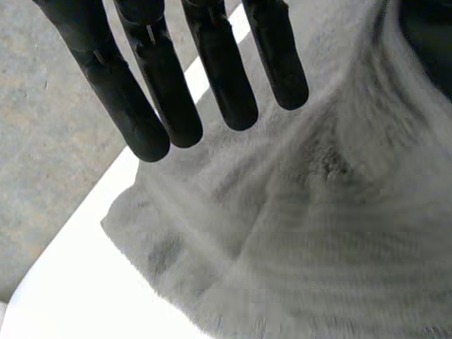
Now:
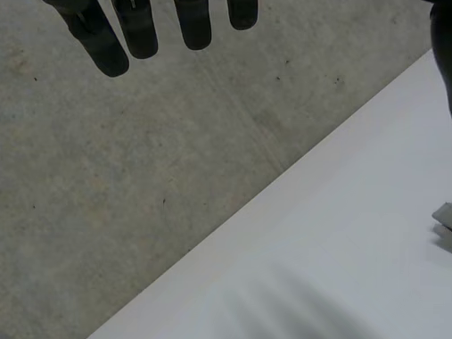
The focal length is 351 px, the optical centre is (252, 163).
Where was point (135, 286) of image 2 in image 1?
[88, 179]
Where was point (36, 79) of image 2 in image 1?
out of view
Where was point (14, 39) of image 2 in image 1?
out of view
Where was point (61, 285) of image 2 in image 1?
[9, 193]
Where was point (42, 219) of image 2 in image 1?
out of view
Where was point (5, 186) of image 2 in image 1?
out of view
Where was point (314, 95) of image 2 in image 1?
out of view
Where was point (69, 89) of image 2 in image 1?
out of view
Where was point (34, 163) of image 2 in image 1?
out of view
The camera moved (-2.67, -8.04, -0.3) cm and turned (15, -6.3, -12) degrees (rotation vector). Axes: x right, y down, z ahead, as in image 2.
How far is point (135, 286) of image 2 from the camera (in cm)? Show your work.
In image 1: (88, 179)
Lens distortion: small
With the camera's turn undone = (88, 179) rotated by (-15, 6.3, 12) degrees = (119, 240)
Disparity in y = 240 - 286 = -46 px
Pixels from centre = 240 - 163 = 77 px
Depth = (focal length · move down - pixels from centre · move ahead) / disparity = (351 · (-8.04) - 77 · (-0.3)) / (-46) = (-2822.04 - (-23.1)) / (-46) = -2798.94 / (-46) = 60.8 cm
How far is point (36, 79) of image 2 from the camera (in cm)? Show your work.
In image 1: out of view, so can't triangulate
Estimated depth ≈ 53.4 cm
